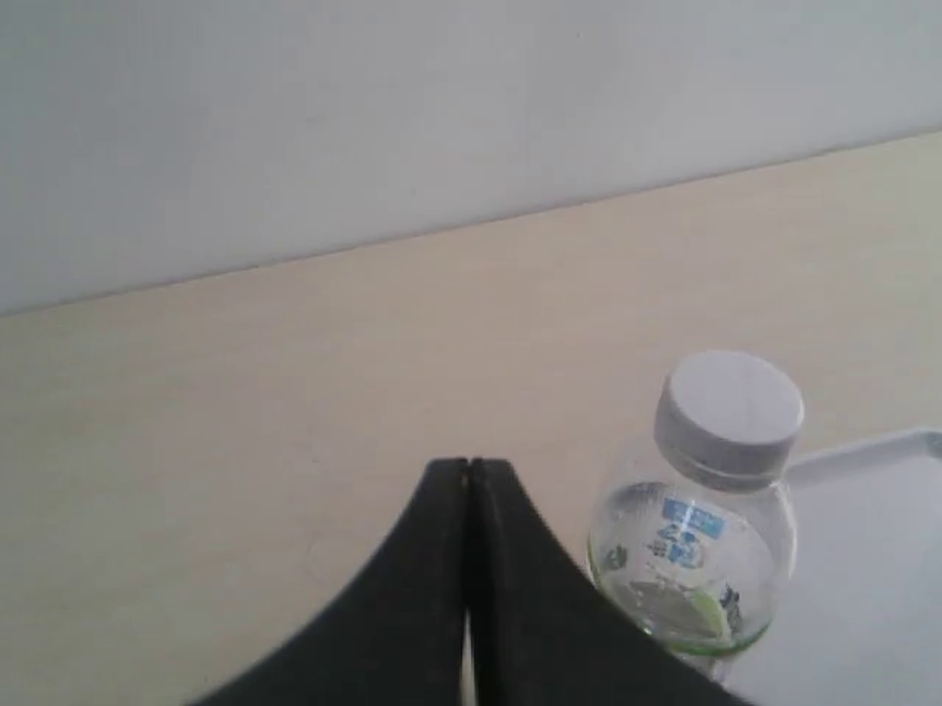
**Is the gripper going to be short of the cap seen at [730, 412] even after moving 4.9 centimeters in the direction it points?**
Yes.

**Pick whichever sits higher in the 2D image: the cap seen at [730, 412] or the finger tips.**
The cap seen at [730, 412].

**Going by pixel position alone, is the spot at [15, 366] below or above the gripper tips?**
Above.

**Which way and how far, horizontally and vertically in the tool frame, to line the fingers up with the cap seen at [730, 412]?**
Right by 7.4 centimeters, then down by 2.6 centimeters.

